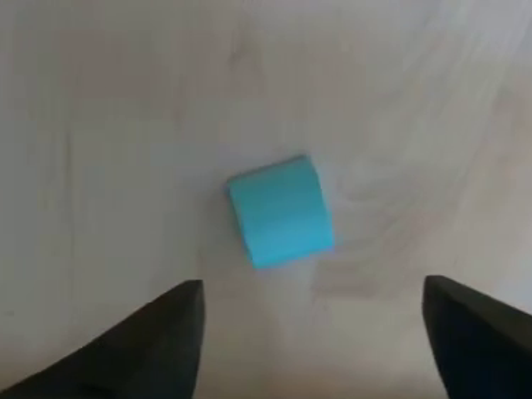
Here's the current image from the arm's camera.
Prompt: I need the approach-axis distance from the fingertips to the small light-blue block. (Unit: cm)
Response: Counting only the direction the gripper points, the small light-blue block is ahead of the jaw tips by 4.8 cm.

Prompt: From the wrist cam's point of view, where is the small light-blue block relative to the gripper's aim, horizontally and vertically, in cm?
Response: To face the small light-blue block head-on, the hand should translate 0.5 cm left and 0.5 cm up.

